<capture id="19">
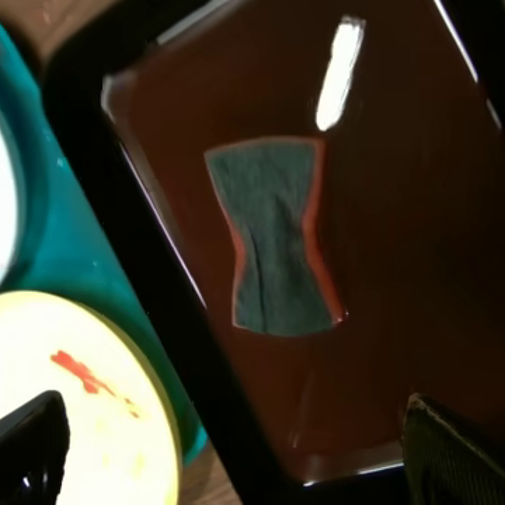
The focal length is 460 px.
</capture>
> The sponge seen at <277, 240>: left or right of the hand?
Right
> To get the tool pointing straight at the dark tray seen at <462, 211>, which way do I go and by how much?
10.2 centimetres to the right, then 0.3 centimetres up
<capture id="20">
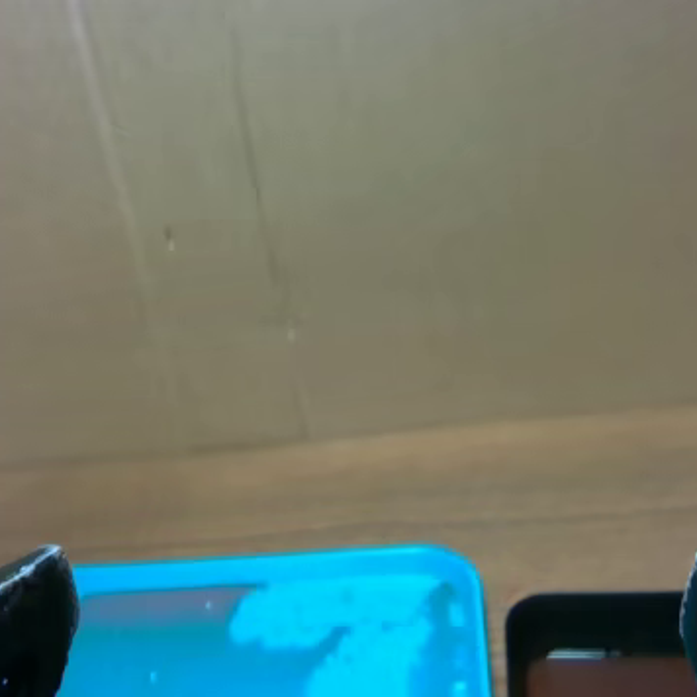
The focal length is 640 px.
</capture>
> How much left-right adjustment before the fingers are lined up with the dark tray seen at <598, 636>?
12.7 centimetres to the right
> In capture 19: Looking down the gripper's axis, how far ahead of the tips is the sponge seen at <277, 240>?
Approx. 11.9 centimetres
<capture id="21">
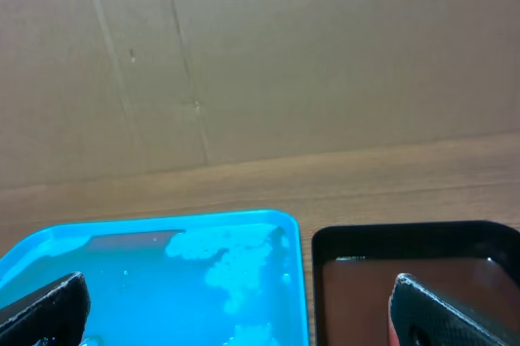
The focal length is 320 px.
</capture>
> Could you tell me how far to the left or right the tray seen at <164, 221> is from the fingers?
11.0 centimetres to the left
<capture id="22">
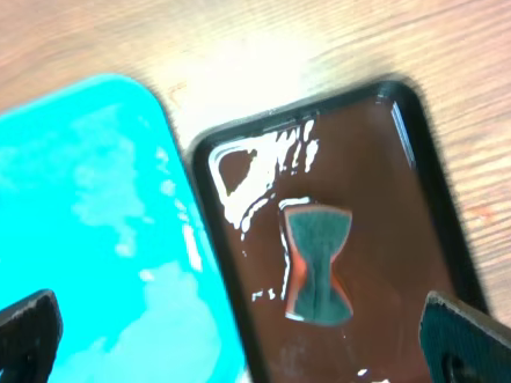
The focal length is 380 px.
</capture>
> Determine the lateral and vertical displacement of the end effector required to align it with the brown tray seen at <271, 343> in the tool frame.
2.7 centimetres to the right, then 19.6 centimetres down
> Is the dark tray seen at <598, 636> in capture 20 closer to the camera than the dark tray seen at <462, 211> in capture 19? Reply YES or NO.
NO
